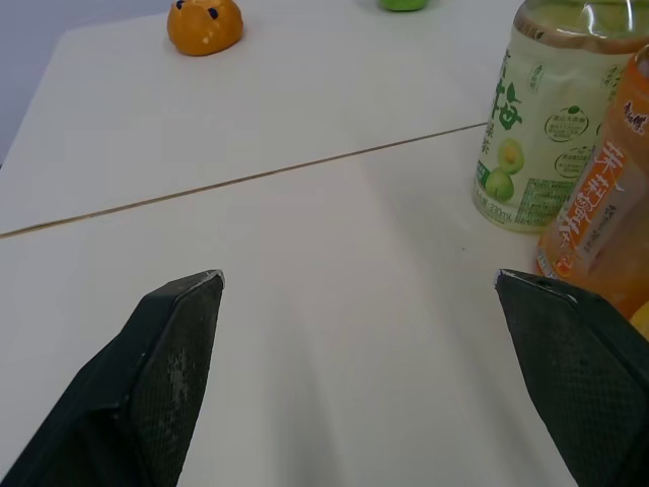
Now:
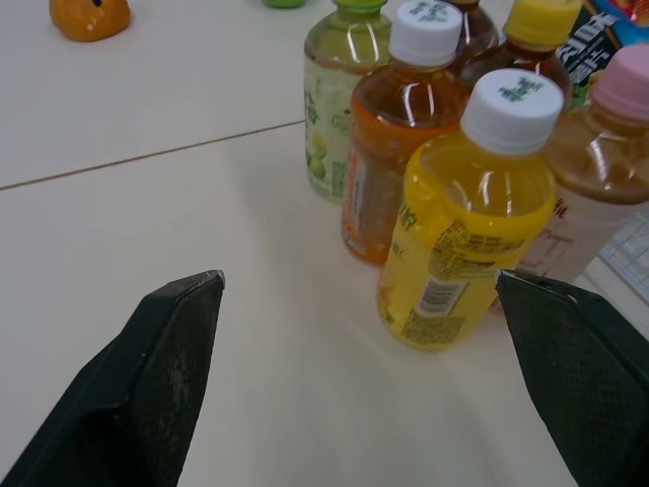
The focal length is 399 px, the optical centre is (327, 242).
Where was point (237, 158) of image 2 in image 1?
[379, 175]
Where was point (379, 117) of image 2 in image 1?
out of view
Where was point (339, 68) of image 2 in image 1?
[583, 47]
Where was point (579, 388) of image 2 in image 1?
on the gripper
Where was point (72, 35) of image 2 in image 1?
[185, 49]
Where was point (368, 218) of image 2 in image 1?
[613, 257]
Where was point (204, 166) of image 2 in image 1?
[340, 184]
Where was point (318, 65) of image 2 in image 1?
[547, 45]
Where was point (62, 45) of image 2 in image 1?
[176, 60]
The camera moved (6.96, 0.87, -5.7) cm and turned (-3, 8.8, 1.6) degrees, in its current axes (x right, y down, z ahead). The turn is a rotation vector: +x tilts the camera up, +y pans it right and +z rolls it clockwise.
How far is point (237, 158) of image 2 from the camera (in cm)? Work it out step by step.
In image 1: (379, 175)
Lens distortion: small
With the camera's turn undone = (379, 175) rotated by (3, -8.8, -1.6) degrees = (315, 153)
Parallax in x = 315 - 237 = 78 px
Pixels from centre = 315 - 327 = -12 px
Depth = (focal length * move right - pixels from centre * move ahead) / parallax = (399 * 6.96 - (-12) * (-5.7)) / 78 = (2777.04 - 68.4) / 78 = 2708.64 / 78 = 34.7 cm
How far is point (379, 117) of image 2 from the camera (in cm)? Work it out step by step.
In image 1: out of view, so can't triangulate
Estimated depth ~ 18.7 cm
